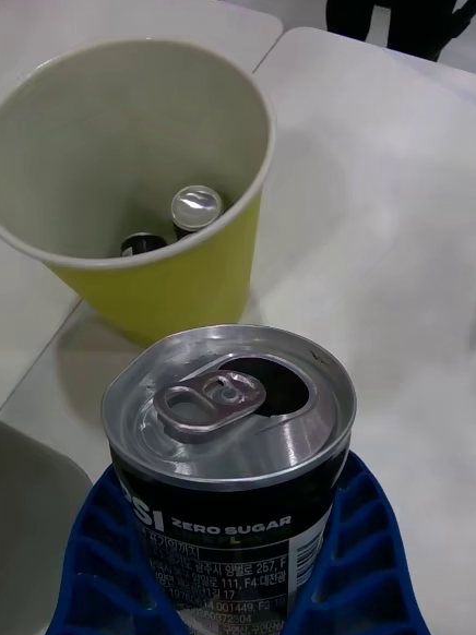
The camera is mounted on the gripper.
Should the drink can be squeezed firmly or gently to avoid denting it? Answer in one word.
Gently
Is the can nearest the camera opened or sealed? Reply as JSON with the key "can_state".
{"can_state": "opened"}
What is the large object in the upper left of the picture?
It is a yellow-green bin with a pale inside.
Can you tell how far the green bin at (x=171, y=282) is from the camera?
28.3 cm
